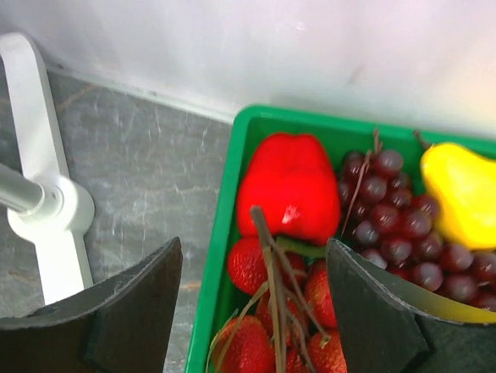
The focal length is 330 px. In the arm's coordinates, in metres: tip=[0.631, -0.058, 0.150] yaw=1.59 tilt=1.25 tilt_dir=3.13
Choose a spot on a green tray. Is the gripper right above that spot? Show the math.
Green tray: pixel (215, 271)
Where the gripper would land: (247, 275)
Error right in the picture ≈ -0.020 m
Error up in the picture ≈ 0.003 m
Picture right, in the arm's axes = (cos(yaw), sin(yaw)) = (cos(1.59), sin(1.59)) = (-0.019, 1.000)
Picture up, in the arm's axes = (-sin(yaw), cos(yaw)) = (-1.000, -0.019)
Move = error right * picture right + error up * picture up = -0.020 * (-0.019, 1.000) + 0.003 * (-1.000, -0.019) = (-0.003, -0.020) m
Goal = tip + move = (0.631, -0.058) + (-0.003, -0.020) = (0.628, -0.078) m
Length of the move = sqrt((-0.003)^2 + (-0.020)^2) = 0.02022 m
Lined up (within 0.02 m)? 0.02022 >= 0.02, so no
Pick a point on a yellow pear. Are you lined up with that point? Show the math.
Yellow pear: pixel (475, 199)
Where the gripper would land: (247, 275)
Error right in the picture ≈ 0.161 m
Error up in the picture ≈ 0.052 m
Picture right, in the arm's axes = (cos(yaw), sin(yaw)) = (cos(1.59), sin(1.59)) = (-0.019, 1.000)
Picture up, in the arm's axes = (-sin(yaw), cos(yaw)) = (-1.000, -0.019)
Move = error right * picture right + error up * picture up = 0.161 * (-0.019, 1.000) + 0.052 * (-1.000, -0.019) = (-0.055, 0.160) m
Goal = tip + move = (0.631, -0.058) + (-0.055, 0.160) = (0.576, 0.102) m
Length of the move = sqrt((-0.055)^2 + 0.160^2) = 0.169 m
Lined up (within 0.02 m)? 0.169 >= 0.02, so no
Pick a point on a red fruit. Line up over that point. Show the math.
Red fruit: pixel (289, 191)
Where the gripper would land: (247, 275)
Error right in the picture ≈ 0.028 m
Error up in the picture ≈ 0.054 m
Picture right, in the arm's axes = (cos(yaw), sin(yaw)) = (cos(1.59), sin(1.59)) = (-0.019, 1.000)
Picture up, in the arm's axes = (-sin(yaw), cos(yaw)) = (-1.000, -0.019)
Move = error right * picture right + error up * picture up = 0.028 * (-0.019, 1.000) + 0.054 * (-1.000, -0.019) = (-0.055, 0.027) m
Goal = tip + move = (0.631, -0.058) + (-0.055, 0.027) = (0.576, -0.031) m
Length of the move = sqrt((-0.055)^2 + 0.027^2) = 0.061 m
Lined up to begin with (within 0.02 m)? 0.061 >= 0.02, so no
